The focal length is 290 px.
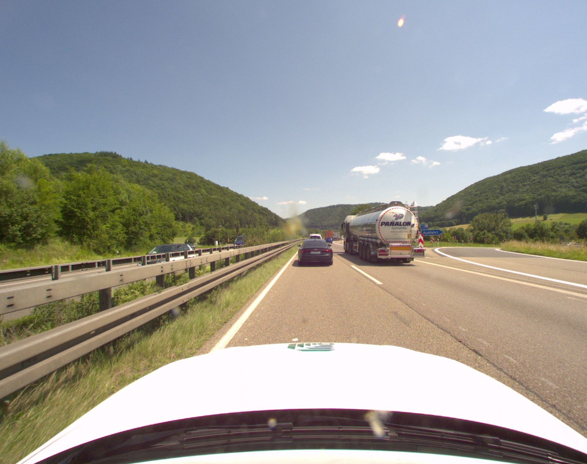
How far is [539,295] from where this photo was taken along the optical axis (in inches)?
261

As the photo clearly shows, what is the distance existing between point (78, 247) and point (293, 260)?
27.5m

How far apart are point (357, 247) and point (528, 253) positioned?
13597 millimetres

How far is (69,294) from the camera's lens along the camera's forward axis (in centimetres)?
296

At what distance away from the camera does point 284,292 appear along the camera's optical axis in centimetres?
774

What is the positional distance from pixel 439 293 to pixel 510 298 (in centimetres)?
150

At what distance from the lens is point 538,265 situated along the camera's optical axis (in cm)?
1346

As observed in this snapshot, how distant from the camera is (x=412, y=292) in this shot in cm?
733

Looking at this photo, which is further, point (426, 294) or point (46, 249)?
point (46, 249)

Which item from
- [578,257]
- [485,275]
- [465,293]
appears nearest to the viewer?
[465,293]

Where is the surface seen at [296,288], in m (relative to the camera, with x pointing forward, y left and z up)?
(8.48, -0.11, -1.64)

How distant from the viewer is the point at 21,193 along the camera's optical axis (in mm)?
27050

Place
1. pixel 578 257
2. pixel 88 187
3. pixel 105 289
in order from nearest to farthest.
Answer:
pixel 105 289
pixel 578 257
pixel 88 187

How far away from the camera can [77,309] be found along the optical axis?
374cm

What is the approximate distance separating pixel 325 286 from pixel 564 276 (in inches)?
336

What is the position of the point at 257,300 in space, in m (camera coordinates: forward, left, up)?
(7.03, 0.84, -1.63)

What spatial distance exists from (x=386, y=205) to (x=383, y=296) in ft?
27.6

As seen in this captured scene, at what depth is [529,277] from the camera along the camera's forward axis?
31.2ft

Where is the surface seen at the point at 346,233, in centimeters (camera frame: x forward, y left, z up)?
(2736, -516, -14)

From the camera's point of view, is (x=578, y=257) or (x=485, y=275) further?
(x=578, y=257)

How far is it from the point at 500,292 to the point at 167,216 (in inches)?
2104

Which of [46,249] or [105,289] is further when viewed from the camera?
[46,249]

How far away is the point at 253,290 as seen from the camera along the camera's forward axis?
8.09m
